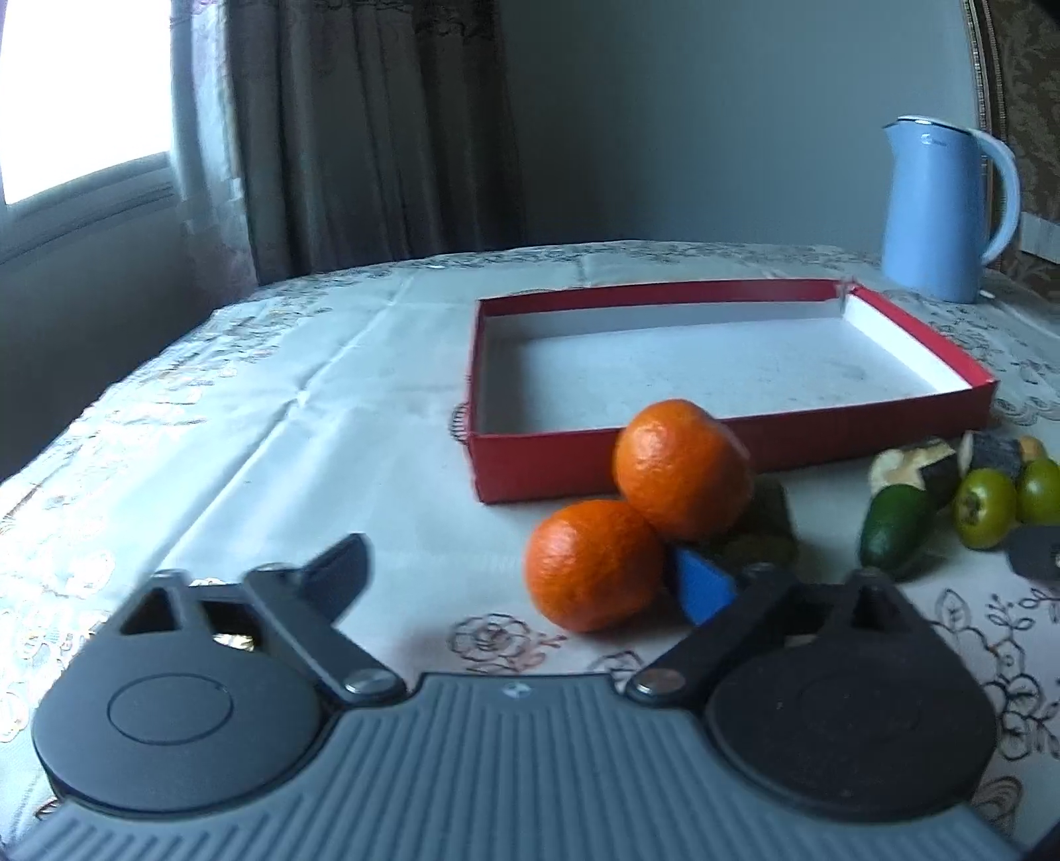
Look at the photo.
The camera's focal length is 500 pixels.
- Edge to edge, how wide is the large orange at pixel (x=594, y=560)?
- For the large orange at pixel (x=594, y=560), the width is 4.0 centimeters.
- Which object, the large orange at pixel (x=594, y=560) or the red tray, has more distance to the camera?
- In terms of distance to the camera, between the large orange at pixel (x=594, y=560) and the red tray the larger belongs to the red tray.
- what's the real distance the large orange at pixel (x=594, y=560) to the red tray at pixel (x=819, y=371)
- The vector from the large orange at pixel (x=594, y=560) to the red tray at pixel (x=819, y=371) has a length of 24.8 centimeters.
